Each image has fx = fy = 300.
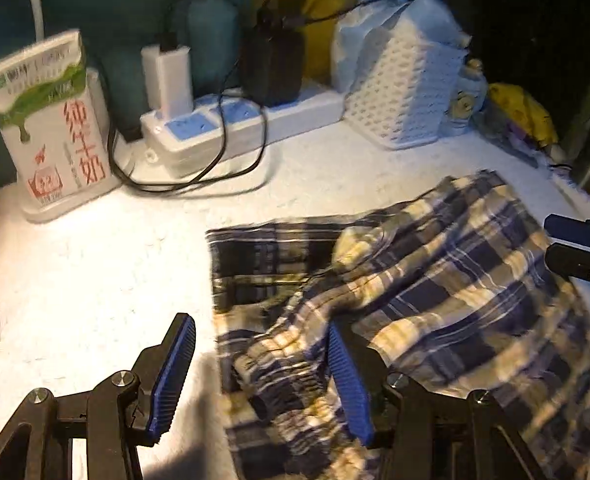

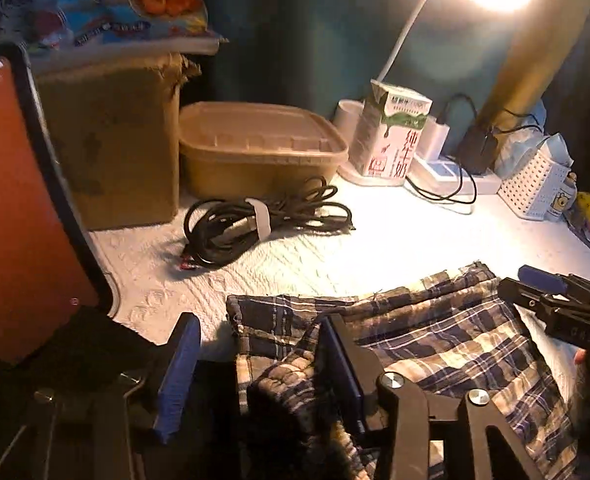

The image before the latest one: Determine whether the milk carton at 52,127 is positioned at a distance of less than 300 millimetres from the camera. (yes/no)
Yes
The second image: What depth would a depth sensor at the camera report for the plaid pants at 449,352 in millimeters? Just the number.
145
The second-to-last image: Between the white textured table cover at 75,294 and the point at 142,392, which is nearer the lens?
point at 142,392
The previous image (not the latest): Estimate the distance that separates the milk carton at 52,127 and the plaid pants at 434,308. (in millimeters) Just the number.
228
